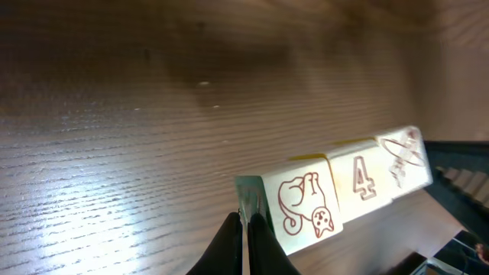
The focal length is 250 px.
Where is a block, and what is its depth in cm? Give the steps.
Position in the image: (287, 193)
Edge pixels: (279, 167), (300, 249)
Apparent size = √((300 - 279)² + (249 - 167)²) = 85 px
Actual size ≈ 3.0 cm
Distance from the camera = focal length × actual size / apparent size = 250 × 3.0 / 85 = 8.8 cm
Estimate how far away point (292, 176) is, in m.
0.086
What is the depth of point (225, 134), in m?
0.178
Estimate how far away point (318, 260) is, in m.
0.289
